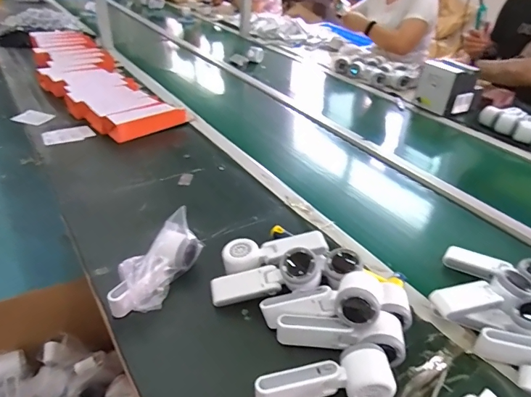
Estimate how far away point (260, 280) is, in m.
0.595
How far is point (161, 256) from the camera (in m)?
0.610
